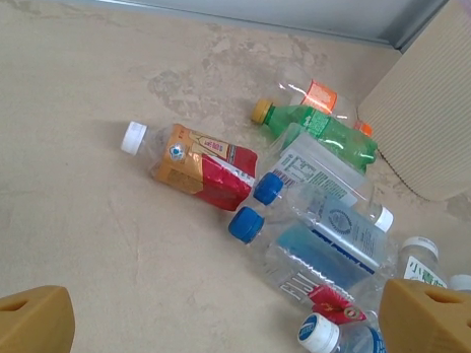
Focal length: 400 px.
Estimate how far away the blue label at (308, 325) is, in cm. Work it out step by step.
True span ≈ 2.4 cm
Opposite edges: (299, 340), (315, 316)
Span in the image = √((315 − 299)² + (340 − 316)²) = 29 px
Depth = focal length × true span ÷ span in the image = 400 × 2.4 ÷ 29 = 33.1 cm
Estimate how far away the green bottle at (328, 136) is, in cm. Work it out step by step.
True span ≈ 16.0 cm
Opposite edges: (256, 106), (375, 156)
Span in the image = √((375 − 256)² + (156 − 106)²) = 129 px
Depth = focal length × true span ÷ span in the image = 400 × 16.0 ÷ 129 = 49.6 cm
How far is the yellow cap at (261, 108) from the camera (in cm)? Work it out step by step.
True span ≈ 3.2 cm
Opposite edges: (254, 122), (266, 100)
Span in the image = √((266 − 254)² + (122 − 100)²) = 25 px
Depth = focal length × true span ÷ span in the image = 400 × 3.2 ÷ 25 = 51.2 cm
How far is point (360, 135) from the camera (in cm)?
50.2
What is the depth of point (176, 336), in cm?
31.8
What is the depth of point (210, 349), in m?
0.323
